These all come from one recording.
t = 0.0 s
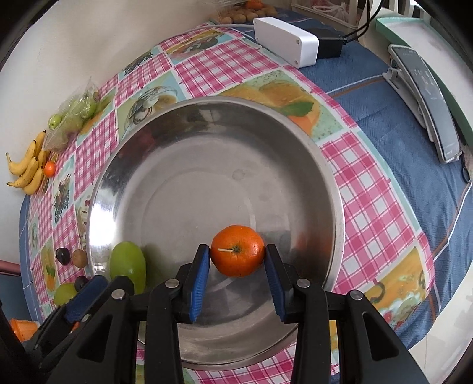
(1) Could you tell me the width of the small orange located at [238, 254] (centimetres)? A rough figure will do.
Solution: 4 cm
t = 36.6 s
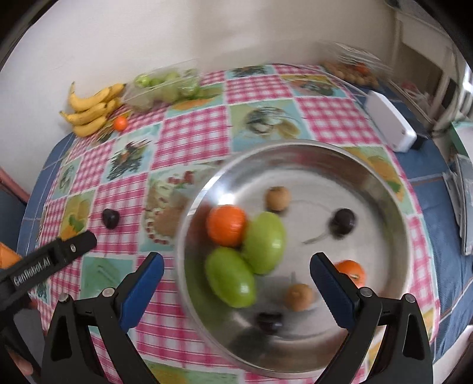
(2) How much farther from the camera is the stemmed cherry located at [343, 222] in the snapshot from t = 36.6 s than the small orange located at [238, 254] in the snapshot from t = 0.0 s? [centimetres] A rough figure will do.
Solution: 4 cm
